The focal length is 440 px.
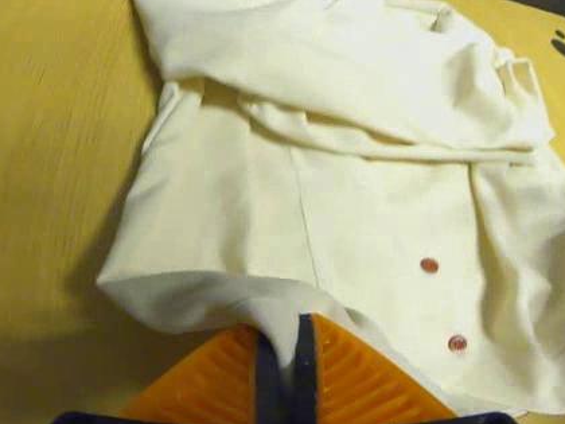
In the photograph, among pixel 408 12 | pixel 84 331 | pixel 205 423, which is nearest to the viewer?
pixel 205 423

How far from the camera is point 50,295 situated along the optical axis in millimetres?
243

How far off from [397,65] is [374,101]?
66mm

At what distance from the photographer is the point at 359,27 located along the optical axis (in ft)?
1.22

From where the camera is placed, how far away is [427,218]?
323 mm

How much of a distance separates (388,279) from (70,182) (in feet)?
0.78

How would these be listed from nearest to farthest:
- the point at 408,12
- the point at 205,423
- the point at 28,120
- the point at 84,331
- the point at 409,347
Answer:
the point at 205,423, the point at 84,331, the point at 409,347, the point at 28,120, the point at 408,12

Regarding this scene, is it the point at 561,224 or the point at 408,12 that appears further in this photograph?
the point at 408,12

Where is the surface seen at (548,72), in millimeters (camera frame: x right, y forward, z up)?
(384, 500, 207)

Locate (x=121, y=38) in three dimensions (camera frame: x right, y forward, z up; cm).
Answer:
(-15.8, 36.1, 18.3)

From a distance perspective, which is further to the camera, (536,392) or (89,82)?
(89,82)

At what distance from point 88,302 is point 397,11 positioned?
0.48 metres

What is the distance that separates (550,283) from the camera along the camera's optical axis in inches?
11.15

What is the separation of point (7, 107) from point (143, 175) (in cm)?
15.1

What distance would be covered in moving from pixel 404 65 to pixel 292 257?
22.7cm

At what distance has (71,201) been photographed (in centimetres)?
27.7

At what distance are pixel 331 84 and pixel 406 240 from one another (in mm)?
147

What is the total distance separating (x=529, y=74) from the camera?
0.38m

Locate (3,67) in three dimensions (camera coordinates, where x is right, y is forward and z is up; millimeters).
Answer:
(-261, 315, 135)

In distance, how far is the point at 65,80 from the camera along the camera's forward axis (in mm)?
323

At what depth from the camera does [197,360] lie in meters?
0.12

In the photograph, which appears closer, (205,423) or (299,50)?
(205,423)

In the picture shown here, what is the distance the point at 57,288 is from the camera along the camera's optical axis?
0.25 metres
